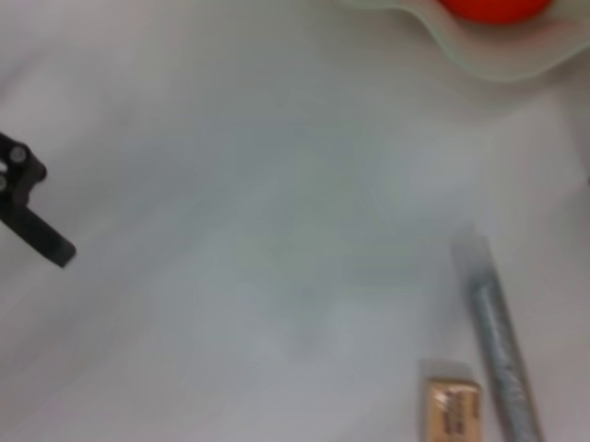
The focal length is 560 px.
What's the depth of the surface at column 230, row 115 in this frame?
Approximately 27.9 centimetres.
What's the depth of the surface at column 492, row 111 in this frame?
Approximately 26.4 centimetres.
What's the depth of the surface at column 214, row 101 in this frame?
Approximately 28.1 centimetres.
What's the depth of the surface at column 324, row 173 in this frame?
Approximately 27.0 centimetres.
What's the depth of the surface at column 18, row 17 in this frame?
Approximately 30.0 centimetres.
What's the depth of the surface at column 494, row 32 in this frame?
Approximately 24.2 centimetres.
